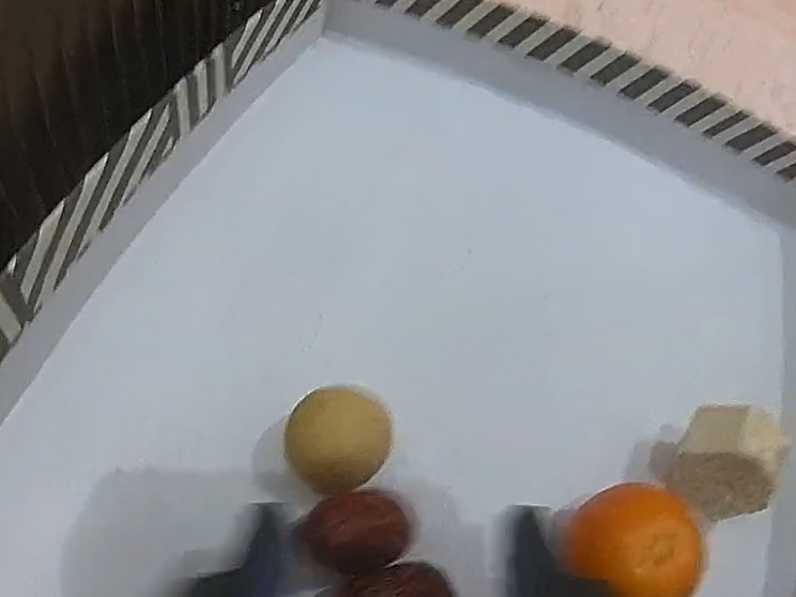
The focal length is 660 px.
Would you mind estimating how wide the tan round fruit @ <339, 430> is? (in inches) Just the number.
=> 0.9
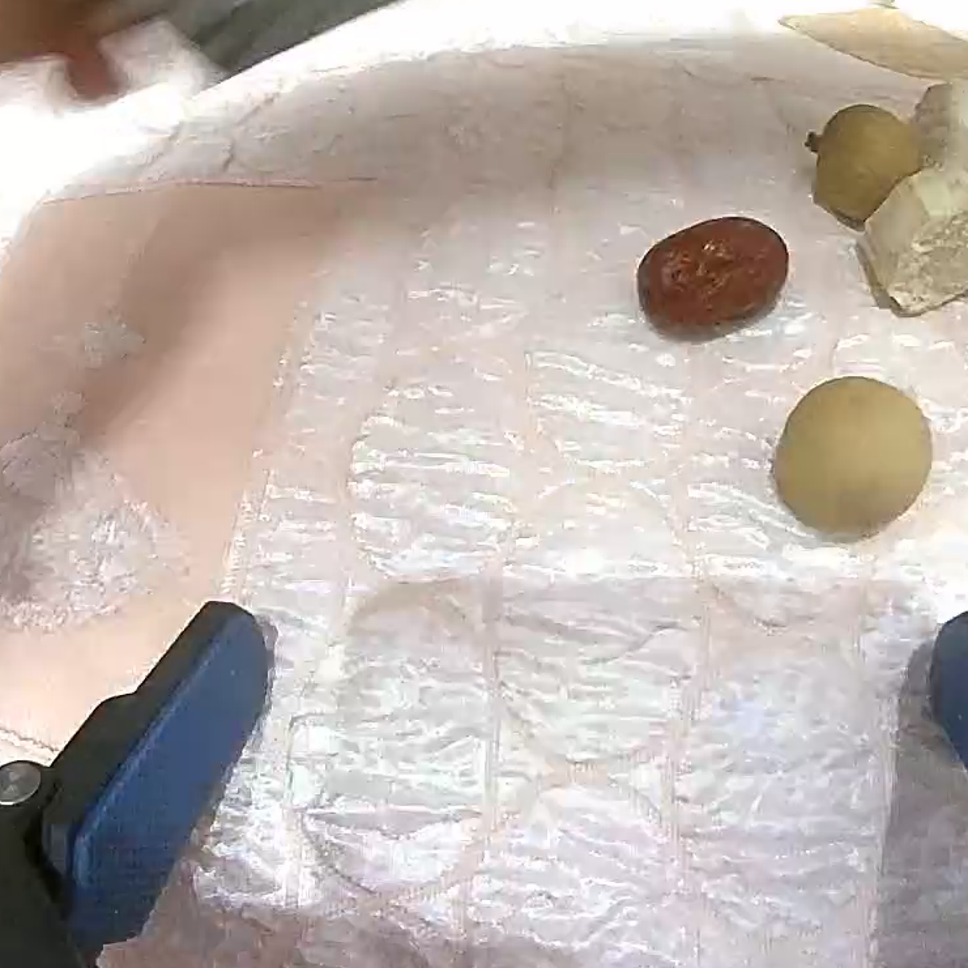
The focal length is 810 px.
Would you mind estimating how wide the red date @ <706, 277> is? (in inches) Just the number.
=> 0.8
